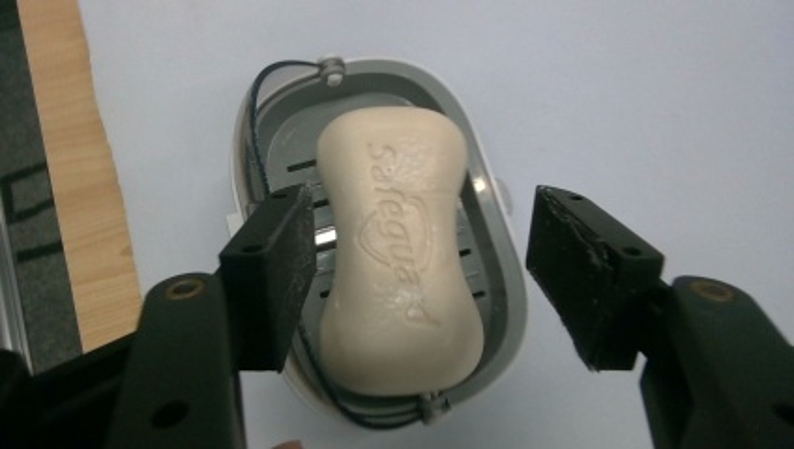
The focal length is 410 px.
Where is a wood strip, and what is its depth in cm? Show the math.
Location: (87, 191)
Endpoints: (51, 176), (114, 164)
Apparent span = sqrt((114 - 51)^2 + (176 - 164)^2) = 64 px
Real span: about 2.9 cm
Depth = focal length * real span / apparent span = 410 * 2.9 / 64 = 18.6 cm
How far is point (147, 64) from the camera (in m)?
0.187
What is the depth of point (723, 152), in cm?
19.3
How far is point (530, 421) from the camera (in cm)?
17.1
